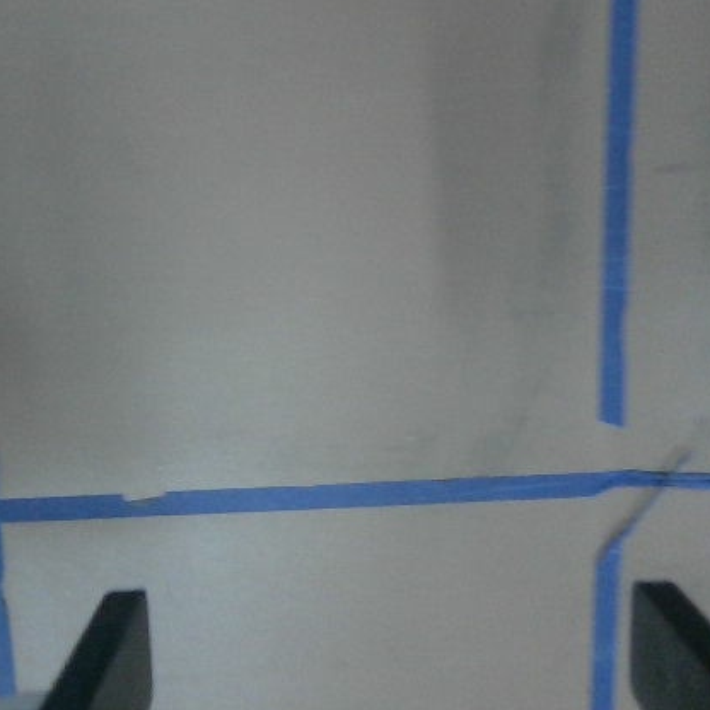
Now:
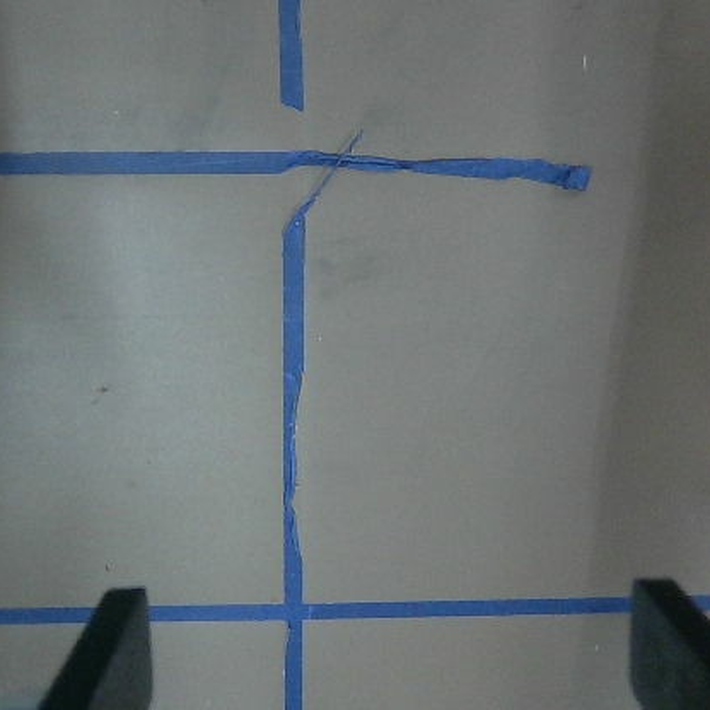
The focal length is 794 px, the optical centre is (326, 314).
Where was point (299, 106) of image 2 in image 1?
[619, 423]
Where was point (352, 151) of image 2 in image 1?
[678, 468]
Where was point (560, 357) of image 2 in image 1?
out of view
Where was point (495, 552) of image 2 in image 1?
out of view
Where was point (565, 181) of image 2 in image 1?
out of view
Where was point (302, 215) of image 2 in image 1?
[620, 541]
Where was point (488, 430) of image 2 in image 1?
out of view
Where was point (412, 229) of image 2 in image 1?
out of view
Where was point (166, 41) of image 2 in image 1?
[470, 360]
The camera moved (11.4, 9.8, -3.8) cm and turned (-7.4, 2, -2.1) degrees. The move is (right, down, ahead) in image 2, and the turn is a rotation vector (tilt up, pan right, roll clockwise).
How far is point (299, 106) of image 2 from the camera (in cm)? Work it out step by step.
In image 1: (619, 423)
Lens distortion: small
Without the rotation = (619, 423) rotated by (7.4, -2, 2.1) degrees = (583, 329)
Shift in x = 583 - 299 = 284 px
Pixels from centre = 583 - 326 = 257 px
Depth = (focal length × move right - pixels from centre × move ahead) / shift = (794 × 11.4 - 257 × (-3.8)) / 284 = (9051.6 - (-976.6)) / 284 = 10028.2 / 284 = 35.3 cm
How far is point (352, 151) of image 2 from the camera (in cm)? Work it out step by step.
In image 1: (678, 468)
Lens distortion: small
Without the rotation = (678, 468) rotated by (7.4, -2, 2.1) degrees = (636, 374)
Shift in x = 636 - 352 = 284 px
Pixels from centre = 636 - 326 = 310 px
Depth = (focal length × move right - pixels from centre × move ahead) / shift = (794 × 11.4 - 310 × (-3.8)) / 284 = (9051.6 - (-1178)) / 284 = 10229.6 / 284 = 36.0 cm
